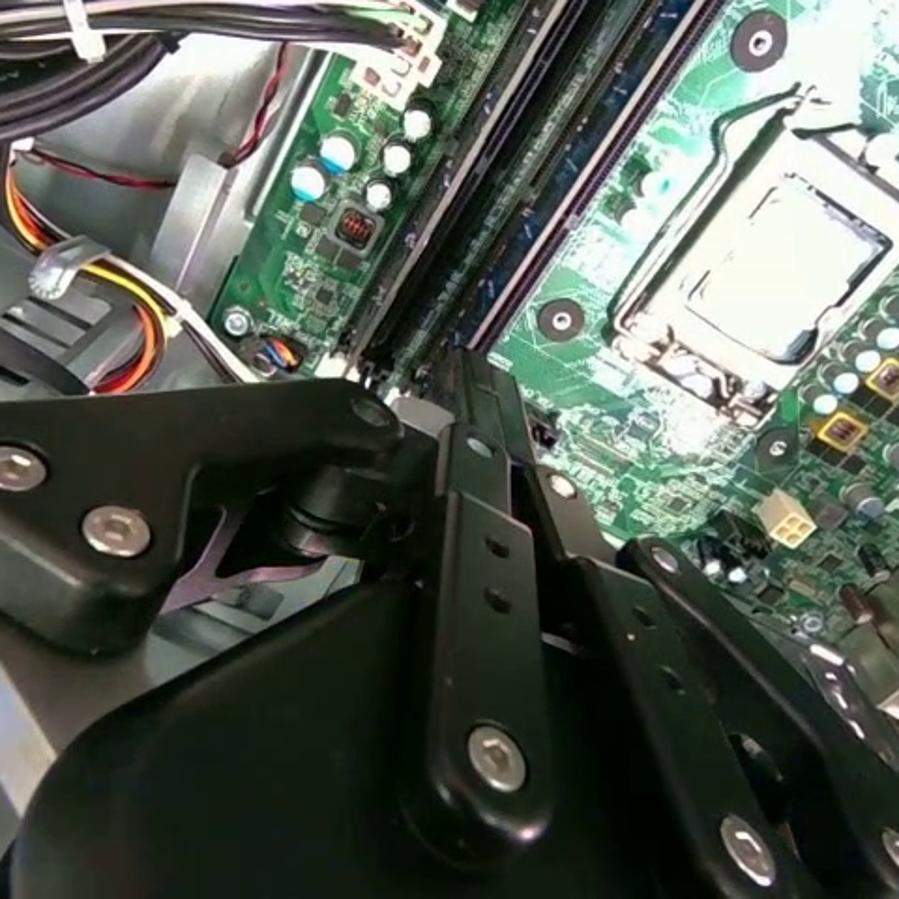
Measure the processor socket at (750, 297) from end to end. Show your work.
True size ≈ 6.7 cm
Endpoints: (695, 391), (840, 147)
Size in pixels = √((840 − 695)² + (391 − 147)²) = 284 px
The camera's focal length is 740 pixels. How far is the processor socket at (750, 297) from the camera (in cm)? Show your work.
Depth = focal length × true size ÷ size in pixels = 740 × 6.7 ÷ 284 = 17.5 cm
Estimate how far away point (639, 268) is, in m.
0.187
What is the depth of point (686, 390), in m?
0.201
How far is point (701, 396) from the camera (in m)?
0.203
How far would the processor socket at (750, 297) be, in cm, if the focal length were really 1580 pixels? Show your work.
Depth = focal length × true size ÷ size in pixels = 1580 × 6.7 ÷ 284 = 37.3 cm
